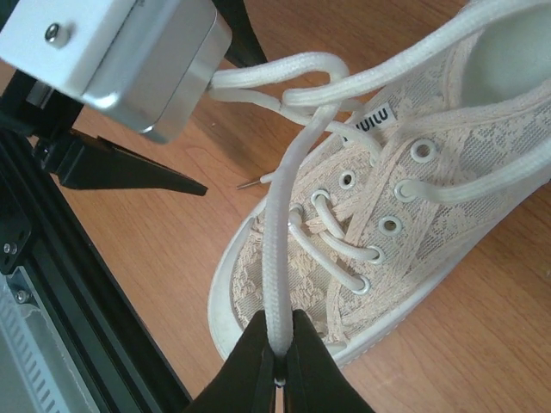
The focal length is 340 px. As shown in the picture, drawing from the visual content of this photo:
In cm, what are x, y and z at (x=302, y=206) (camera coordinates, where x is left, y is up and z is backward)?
(-1.3, 0.0, -16.0)

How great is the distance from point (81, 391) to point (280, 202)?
0.312 metres

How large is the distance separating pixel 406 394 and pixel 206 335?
13.5 centimetres

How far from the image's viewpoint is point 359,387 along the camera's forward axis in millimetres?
193

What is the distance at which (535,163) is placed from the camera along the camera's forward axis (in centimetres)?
10.9

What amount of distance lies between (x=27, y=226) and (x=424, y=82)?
0.370m

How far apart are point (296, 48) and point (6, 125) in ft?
0.556

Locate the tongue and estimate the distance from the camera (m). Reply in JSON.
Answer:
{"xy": [370, 120], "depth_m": 0.143}

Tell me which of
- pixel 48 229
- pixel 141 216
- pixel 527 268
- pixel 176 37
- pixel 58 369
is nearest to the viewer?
pixel 176 37

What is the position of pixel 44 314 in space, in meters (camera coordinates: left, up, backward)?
(0.224, -0.105, -0.323)

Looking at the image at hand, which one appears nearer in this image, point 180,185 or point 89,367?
point 180,185

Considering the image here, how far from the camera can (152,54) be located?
81mm

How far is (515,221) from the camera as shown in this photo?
16.6 centimetres

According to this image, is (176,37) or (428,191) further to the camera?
(428,191)

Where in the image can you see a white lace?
(281,249)

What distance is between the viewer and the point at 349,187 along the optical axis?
5.77 inches

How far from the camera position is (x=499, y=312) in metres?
0.166

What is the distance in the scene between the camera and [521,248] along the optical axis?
0.164m

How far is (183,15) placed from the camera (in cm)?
8.3
